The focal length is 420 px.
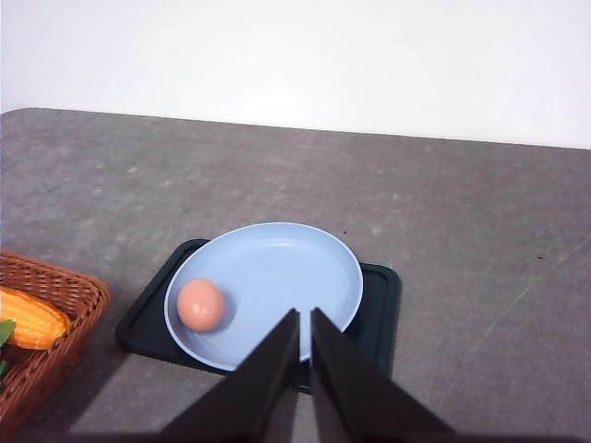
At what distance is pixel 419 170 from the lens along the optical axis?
0.645m

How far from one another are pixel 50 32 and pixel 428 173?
74.6cm

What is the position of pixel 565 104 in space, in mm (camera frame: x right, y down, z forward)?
(404, -179, 648)

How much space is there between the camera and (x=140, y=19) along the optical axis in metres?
0.737

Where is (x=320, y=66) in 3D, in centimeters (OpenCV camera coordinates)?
(2.9, -25.9, 70.7)

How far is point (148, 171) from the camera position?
0.672 metres

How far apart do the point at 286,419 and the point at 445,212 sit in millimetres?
509

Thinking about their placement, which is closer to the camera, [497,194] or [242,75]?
[497,194]

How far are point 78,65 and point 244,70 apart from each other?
345mm

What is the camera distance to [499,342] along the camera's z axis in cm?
39.5

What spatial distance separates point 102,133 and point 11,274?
43.5 cm

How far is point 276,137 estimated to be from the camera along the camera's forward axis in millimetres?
750

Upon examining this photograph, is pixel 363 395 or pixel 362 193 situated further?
pixel 362 193

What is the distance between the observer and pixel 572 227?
52.3cm

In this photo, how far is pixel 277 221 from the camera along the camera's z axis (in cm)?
55.6

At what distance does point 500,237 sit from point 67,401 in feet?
1.606

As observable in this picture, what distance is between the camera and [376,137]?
0.736m

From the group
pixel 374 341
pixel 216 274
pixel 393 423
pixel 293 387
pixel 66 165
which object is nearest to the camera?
pixel 393 423

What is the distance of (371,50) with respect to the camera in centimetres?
67.1

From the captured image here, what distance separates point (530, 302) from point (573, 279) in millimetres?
67

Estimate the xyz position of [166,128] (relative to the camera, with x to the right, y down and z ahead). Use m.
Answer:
(-0.260, -0.174, 0.796)

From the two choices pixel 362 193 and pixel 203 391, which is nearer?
pixel 203 391

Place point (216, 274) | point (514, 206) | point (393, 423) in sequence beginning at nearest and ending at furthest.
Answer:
1. point (393, 423)
2. point (216, 274)
3. point (514, 206)
